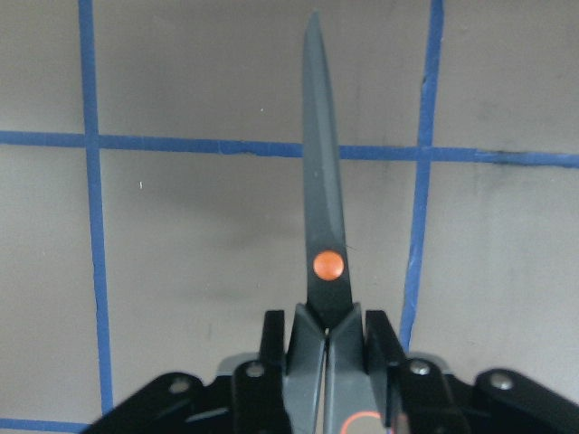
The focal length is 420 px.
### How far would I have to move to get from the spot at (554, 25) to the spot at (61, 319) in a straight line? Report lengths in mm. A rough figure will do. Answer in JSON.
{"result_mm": 410}

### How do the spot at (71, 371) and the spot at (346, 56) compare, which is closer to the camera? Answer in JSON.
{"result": "spot at (346, 56)"}

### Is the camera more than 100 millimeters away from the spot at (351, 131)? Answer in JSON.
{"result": true}

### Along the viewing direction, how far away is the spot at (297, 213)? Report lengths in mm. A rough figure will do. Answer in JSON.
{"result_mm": 302}

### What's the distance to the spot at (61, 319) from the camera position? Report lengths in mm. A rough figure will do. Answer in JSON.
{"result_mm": 318}

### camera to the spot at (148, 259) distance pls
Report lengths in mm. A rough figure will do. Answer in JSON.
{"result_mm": 310}

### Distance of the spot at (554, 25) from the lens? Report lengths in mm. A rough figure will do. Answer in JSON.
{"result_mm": 279}

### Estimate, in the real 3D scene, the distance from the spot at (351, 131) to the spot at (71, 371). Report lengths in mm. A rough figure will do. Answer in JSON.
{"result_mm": 282}

